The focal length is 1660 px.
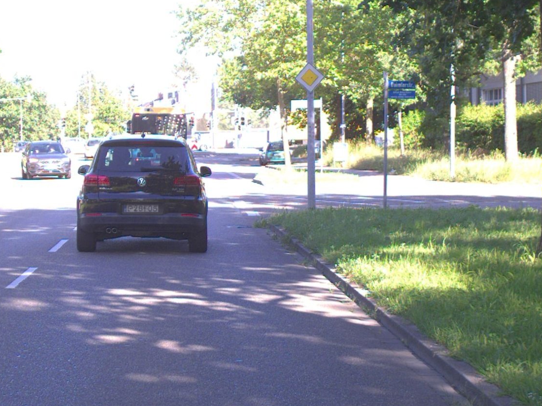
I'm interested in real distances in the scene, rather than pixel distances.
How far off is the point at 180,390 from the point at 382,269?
743 cm

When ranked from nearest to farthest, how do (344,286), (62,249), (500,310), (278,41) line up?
(500,310), (344,286), (62,249), (278,41)

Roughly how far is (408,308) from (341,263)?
615cm

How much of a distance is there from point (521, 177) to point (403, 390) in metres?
42.0

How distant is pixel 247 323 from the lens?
14.4 m

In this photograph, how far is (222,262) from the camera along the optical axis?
21.7 metres

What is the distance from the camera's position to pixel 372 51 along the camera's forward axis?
62558 millimetres

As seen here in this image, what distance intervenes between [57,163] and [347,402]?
5849 cm

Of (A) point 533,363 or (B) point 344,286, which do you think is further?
(B) point 344,286

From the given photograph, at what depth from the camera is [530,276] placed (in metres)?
16.1

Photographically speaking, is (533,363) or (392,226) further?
(392,226)

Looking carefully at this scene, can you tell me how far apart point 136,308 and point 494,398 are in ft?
21.0

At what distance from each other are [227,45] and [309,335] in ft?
158

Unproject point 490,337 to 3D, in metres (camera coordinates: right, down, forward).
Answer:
(1.54, 0.94, 11.77)

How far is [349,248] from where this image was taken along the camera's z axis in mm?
21139

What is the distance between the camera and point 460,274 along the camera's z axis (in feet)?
54.6

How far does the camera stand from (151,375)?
36.3ft

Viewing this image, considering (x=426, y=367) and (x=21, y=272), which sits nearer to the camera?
(x=426, y=367)

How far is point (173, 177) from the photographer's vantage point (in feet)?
72.8

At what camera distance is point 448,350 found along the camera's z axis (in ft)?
39.5

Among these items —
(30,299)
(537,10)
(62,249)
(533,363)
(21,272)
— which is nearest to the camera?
(533,363)

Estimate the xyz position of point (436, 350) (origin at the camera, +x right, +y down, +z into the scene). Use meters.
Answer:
(1.19, 1.05, 12.02)

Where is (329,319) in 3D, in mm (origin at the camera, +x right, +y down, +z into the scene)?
(515, 1025, 14748)
